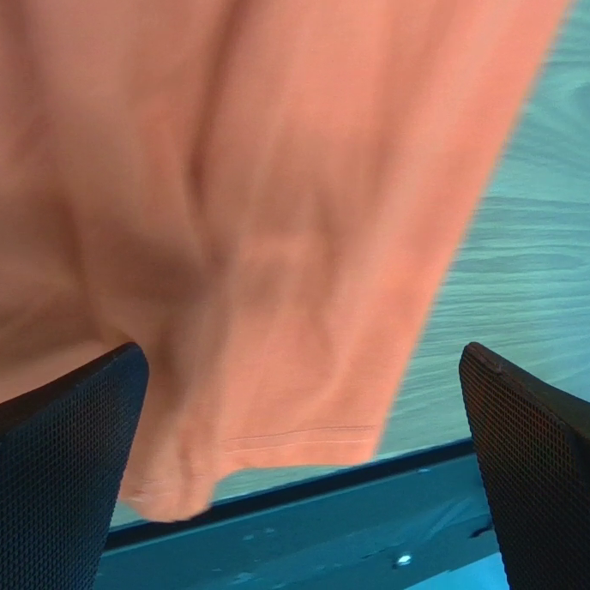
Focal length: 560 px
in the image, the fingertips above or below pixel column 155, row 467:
above
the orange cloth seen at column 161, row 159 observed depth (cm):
14.2
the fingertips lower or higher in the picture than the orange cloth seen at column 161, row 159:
lower
